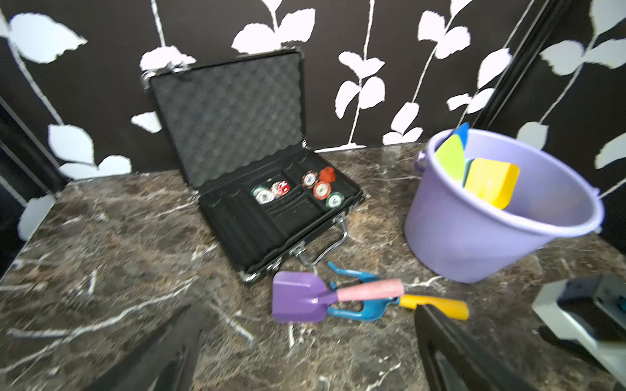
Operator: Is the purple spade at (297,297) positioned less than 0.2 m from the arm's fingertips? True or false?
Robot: False
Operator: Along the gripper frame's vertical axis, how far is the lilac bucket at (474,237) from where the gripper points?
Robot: Down 0.100 m
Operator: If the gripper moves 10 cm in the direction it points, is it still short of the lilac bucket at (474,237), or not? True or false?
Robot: True
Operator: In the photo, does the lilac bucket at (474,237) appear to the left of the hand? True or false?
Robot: False
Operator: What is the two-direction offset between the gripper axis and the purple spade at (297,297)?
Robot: Left 0.015 m; down 0.203 m
